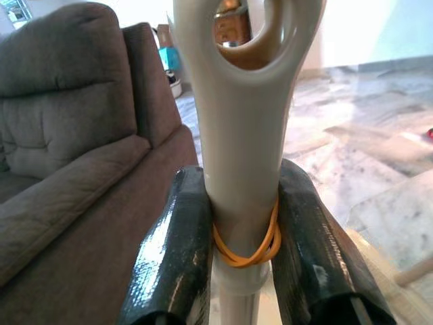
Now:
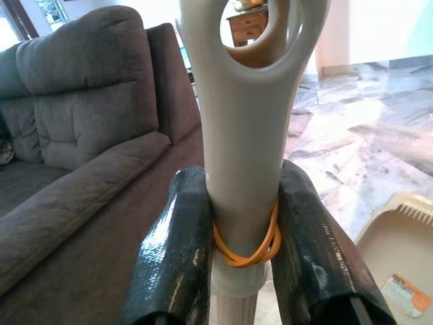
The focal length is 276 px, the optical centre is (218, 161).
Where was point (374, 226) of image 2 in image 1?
moved
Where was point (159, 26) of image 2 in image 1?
[136, 25]
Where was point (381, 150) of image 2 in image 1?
[356, 150]
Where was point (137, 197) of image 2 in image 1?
[116, 205]
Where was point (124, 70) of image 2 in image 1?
[99, 71]
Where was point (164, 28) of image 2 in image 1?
[142, 28]
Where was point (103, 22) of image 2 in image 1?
[75, 19]
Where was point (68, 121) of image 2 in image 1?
[37, 125]
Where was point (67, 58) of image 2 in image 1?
[35, 57]
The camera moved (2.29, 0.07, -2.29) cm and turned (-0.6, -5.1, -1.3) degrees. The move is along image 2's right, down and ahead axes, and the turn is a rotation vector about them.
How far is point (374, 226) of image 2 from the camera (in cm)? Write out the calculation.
Same point in image 1: it moved, so can't triangulate
Estimated depth ≈ 45.5 cm
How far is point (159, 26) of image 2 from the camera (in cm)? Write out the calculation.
Same point in image 1: (136, 25)
Lens distortion: small
Corrected for the turn = (136, 25) rotated by (0.6, 5.1, 1.3) degrees = (165, 23)
Disparity in x = 165 - 159 = 6 px, too small to triangulate
Estimated depth ≈ 90.4 cm
